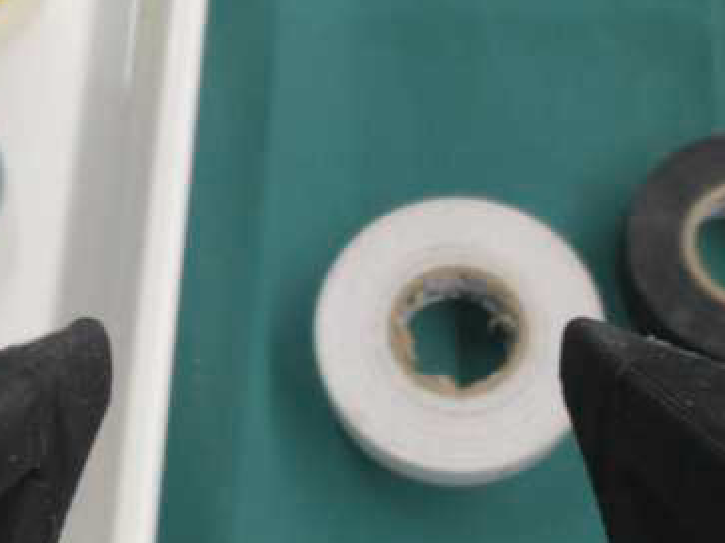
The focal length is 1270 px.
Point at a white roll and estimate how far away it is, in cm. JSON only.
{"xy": [440, 250], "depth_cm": 34.1}
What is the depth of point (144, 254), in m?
0.319
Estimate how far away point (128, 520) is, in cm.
29.9
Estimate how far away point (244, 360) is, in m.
0.352
